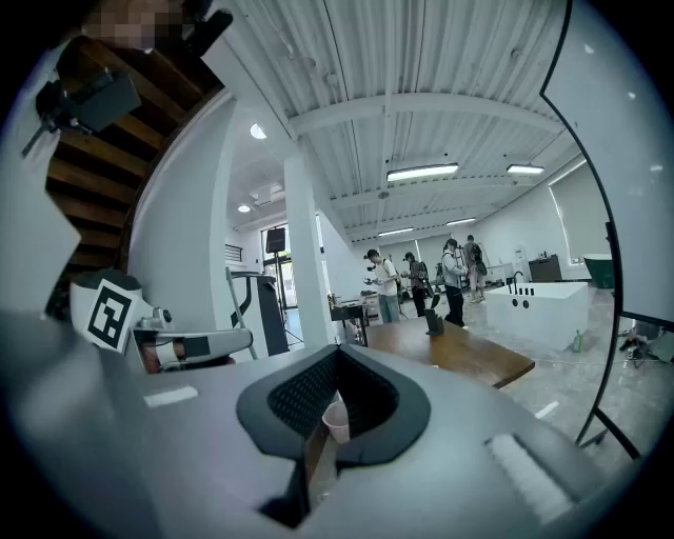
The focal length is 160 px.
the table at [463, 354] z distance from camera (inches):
21
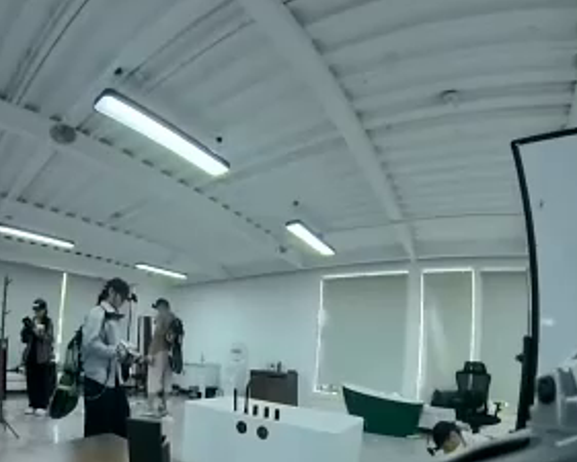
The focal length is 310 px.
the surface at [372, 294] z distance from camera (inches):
178
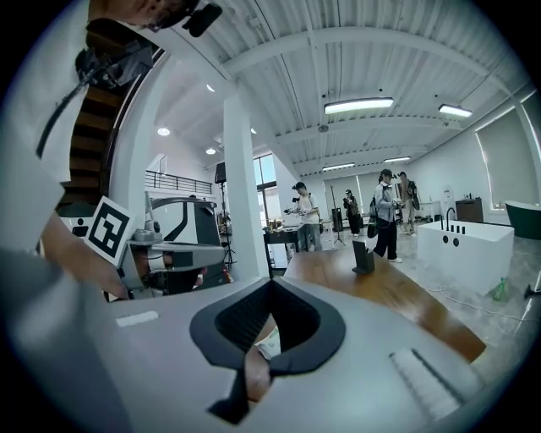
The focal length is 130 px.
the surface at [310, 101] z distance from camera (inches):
67
